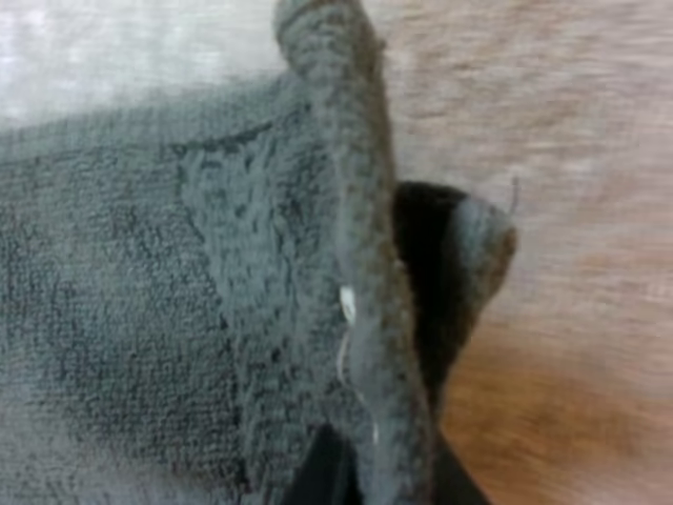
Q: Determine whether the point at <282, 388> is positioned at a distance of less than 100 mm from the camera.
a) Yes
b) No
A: b
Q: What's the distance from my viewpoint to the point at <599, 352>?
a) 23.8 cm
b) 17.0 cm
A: b
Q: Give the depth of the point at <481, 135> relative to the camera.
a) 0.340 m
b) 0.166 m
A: b
